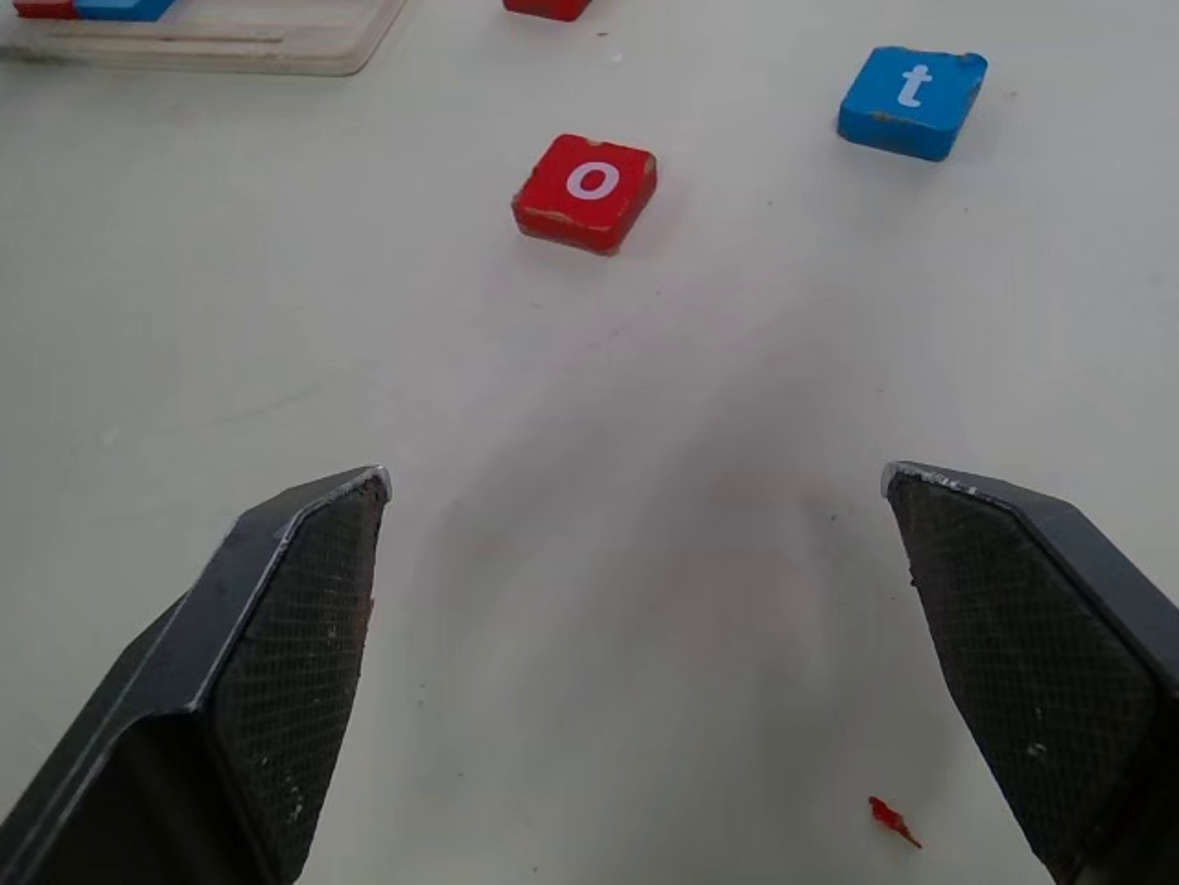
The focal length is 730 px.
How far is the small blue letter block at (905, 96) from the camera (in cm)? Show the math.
True size ≈ 2.9 cm
Edges: (853, 85), (968, 110)
Size in pixels = √((968 − 853)² + (110 − 85)²) = 118 px
Depth = focal length × true size ÷ size in pixels = 730 × 2.9 ÷ 118 = 17.9 cm
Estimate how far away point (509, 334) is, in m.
0.177
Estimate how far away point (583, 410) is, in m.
0.162
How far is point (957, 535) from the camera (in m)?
0.084
